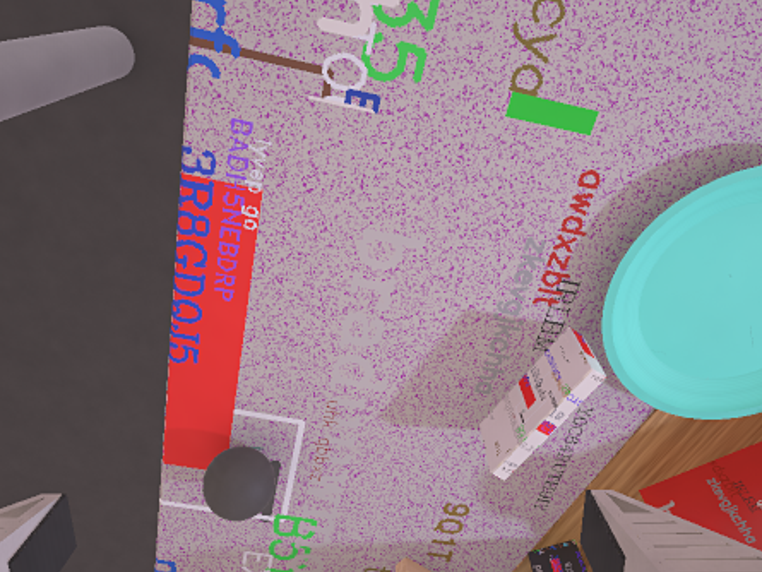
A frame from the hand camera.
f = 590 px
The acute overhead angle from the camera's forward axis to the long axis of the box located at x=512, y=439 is 33 deg.
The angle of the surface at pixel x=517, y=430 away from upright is 1 deg.
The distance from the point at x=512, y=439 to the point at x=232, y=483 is 0.15 m.
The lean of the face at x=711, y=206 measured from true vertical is 66 deg.
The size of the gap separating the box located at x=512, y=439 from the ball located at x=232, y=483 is 0.12 m.
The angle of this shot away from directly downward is 27 deg.
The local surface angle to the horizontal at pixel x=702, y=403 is 30 deg.
